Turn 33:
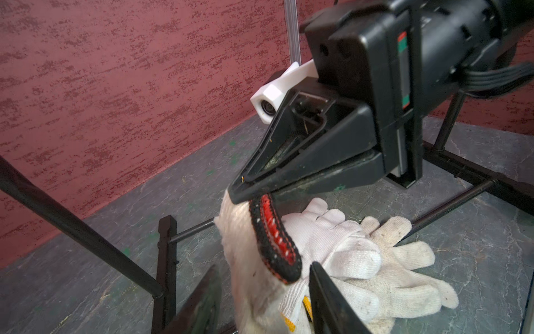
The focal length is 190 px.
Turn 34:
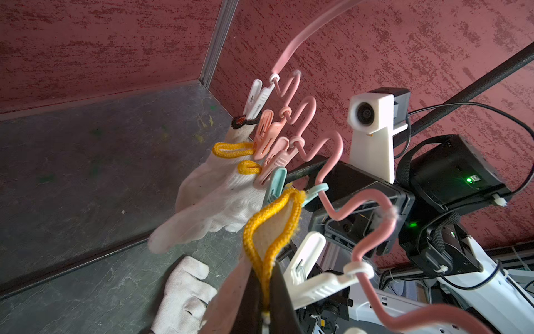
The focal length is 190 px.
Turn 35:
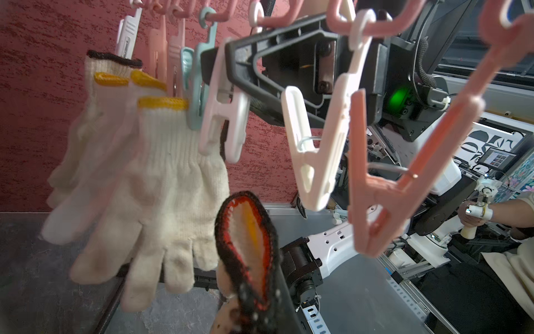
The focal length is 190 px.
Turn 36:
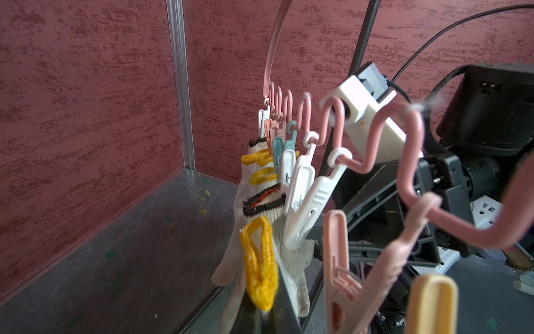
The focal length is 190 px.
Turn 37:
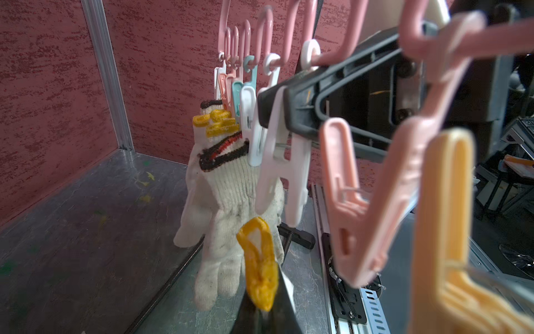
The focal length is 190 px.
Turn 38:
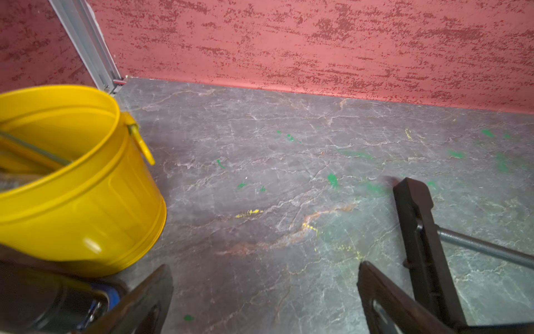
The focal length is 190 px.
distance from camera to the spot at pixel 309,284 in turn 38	178 mm
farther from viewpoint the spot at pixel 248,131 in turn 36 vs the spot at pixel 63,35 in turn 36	the spot at pixel 248,131 in turn 36
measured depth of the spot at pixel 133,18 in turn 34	438 mm
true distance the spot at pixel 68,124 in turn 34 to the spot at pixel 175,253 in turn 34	372 mm
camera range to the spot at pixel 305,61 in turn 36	555 mm
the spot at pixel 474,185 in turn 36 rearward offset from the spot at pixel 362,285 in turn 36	74 mm
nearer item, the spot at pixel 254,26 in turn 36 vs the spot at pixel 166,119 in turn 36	the spot at pixel 254,26 in turn 36
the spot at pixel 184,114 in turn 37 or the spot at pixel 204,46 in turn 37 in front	the spot at pixel 204,46 in turn 37
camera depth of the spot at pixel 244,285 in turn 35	67 mm
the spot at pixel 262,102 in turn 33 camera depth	188 mm
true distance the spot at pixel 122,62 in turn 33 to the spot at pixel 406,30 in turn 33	597 mm
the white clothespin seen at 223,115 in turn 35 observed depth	97 mm
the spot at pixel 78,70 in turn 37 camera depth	508 mm
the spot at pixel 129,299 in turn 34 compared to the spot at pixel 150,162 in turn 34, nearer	the spot at pixel 129,299 in turn 34
